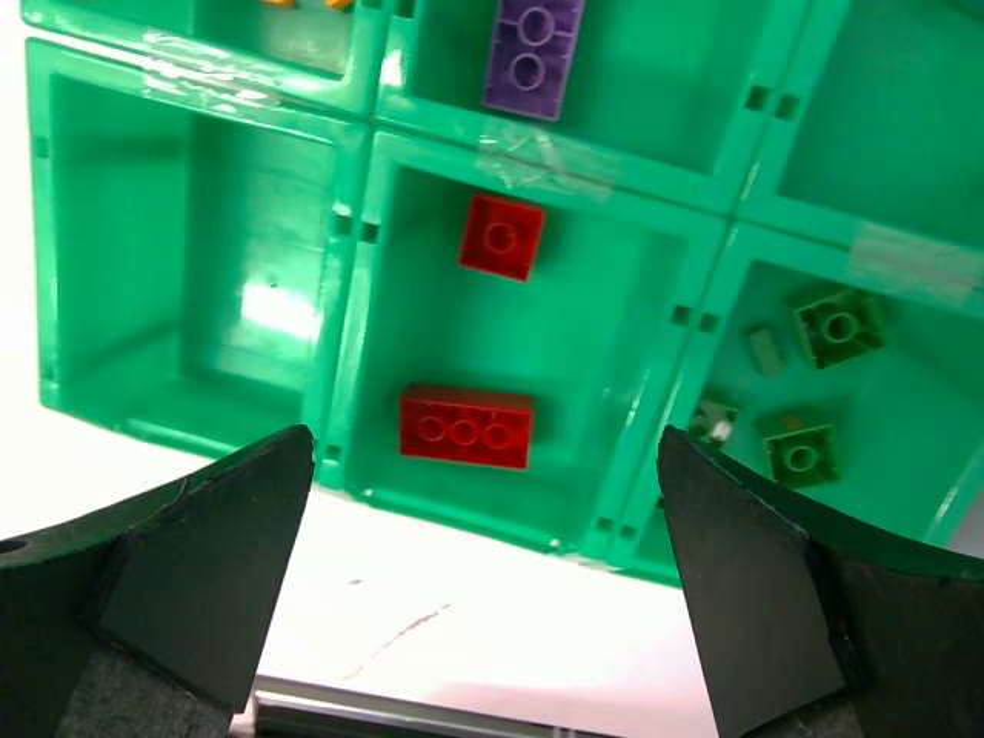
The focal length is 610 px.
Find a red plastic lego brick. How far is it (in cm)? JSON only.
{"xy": [466, 426], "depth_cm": 29.3}
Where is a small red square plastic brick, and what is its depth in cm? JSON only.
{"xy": [503, 229], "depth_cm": 25.9}
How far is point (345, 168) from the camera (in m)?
0.202
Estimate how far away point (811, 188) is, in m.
0.257
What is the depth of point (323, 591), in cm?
36.9
